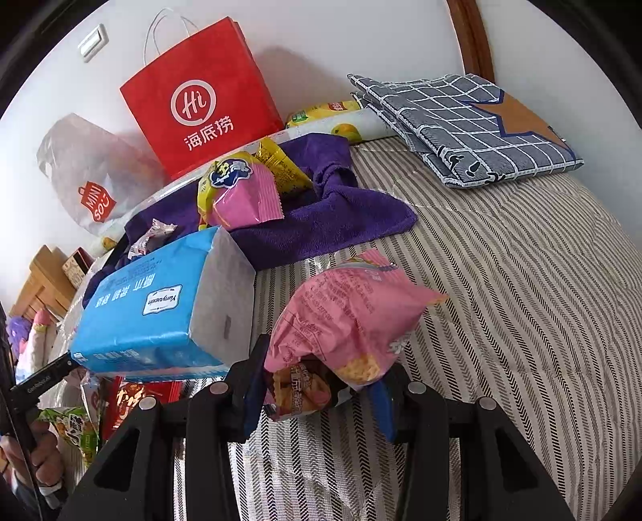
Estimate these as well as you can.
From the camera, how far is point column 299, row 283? From the viewpoint of this photo, point column 299, row 283 is 17.1 cm away.
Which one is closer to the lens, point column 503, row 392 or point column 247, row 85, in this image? Point column 503, row 392 and point column 247, row 85 differ in depth, and the closer of them is point column 503, row 392.
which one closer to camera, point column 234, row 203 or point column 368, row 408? In the comparison between point column 234, row 203 and point column 368, row 408, the closer to the camera is point column 368, row 408.
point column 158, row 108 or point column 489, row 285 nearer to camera Between point column 158, row 108 and point column 489, row 285, the one that comes first in depth is point column 489, row 285.
